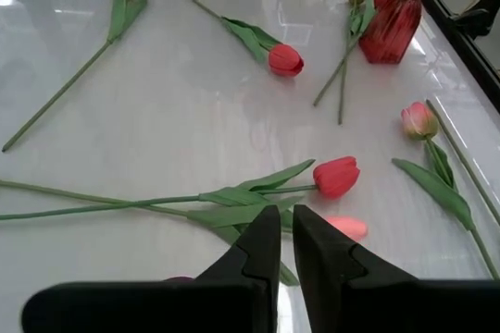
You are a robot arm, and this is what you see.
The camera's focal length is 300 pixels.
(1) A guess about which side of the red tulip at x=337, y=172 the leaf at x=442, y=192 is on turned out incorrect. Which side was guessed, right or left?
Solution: Left.
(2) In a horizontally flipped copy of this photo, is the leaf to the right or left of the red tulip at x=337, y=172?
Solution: Left.
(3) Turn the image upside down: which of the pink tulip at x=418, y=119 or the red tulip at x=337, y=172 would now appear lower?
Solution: The pink tulip.
